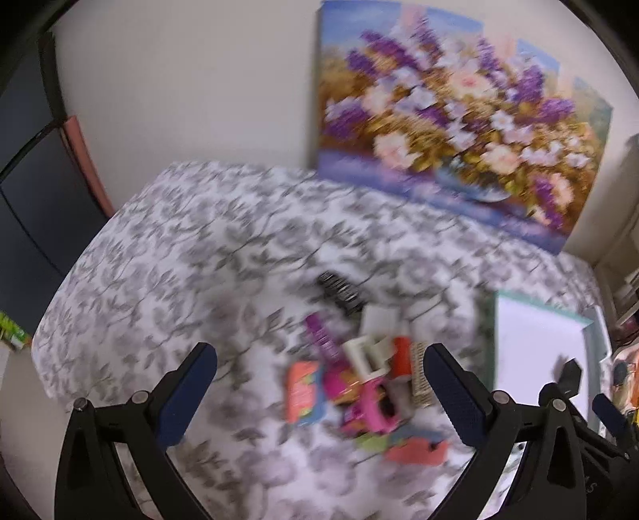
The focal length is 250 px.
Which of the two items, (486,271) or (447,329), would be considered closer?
(447,329)

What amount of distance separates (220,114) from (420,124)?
0.483 meters

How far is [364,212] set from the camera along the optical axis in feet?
1.409

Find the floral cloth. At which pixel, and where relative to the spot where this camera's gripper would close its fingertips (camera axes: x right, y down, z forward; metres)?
[179,260], offset (-0.238, -0.059, 0.244)

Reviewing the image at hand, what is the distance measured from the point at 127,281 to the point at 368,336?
1.371 ft

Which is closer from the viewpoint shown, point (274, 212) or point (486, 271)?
point (486, 271)

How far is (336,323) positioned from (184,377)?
0.242 meters

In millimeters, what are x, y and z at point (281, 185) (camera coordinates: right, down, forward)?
(-78, -187, 487)

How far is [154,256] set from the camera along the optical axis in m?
0.382

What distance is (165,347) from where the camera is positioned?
283 millimetres

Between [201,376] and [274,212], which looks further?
[274,212]

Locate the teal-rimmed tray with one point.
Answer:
(535, 303)

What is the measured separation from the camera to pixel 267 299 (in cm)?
32.8

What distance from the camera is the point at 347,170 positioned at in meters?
0.461

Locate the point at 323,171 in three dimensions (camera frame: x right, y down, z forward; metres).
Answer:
(0.011, -0.215, 0.481)

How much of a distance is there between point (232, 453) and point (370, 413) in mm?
162

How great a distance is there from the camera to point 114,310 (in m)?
0.315

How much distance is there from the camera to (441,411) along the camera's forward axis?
0.758 feet

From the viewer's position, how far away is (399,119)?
1.158 feet
